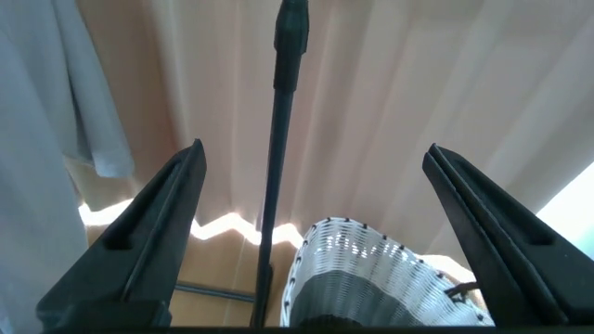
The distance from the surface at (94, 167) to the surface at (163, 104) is 8.4 inches.
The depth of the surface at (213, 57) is 24.7 inches.
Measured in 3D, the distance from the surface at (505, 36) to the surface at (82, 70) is 31.5 inches.
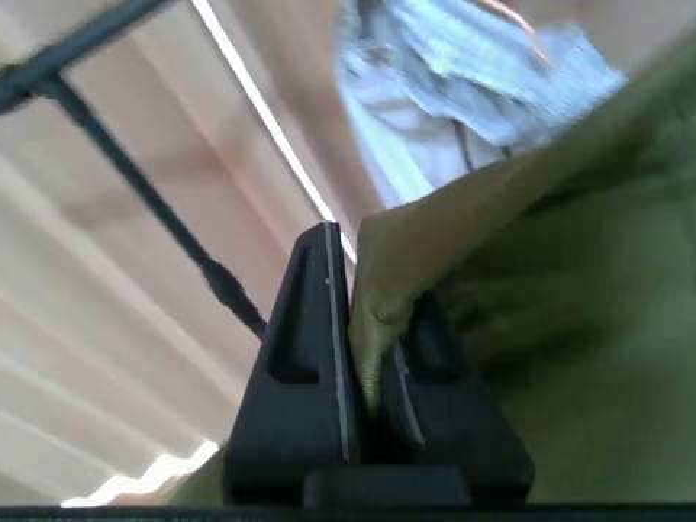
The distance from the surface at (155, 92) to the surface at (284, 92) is 8.2 inches.
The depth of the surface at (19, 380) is 41.8 inches.
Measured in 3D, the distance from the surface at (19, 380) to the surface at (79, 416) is 7.6 inches.
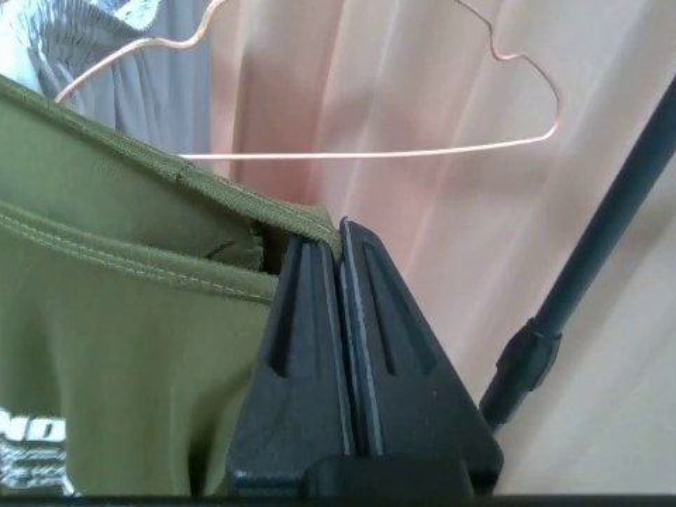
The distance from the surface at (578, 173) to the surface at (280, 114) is 15.4 inches.
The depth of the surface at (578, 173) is 21.5 inches.
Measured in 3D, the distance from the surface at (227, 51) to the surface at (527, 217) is 18.5 inches.
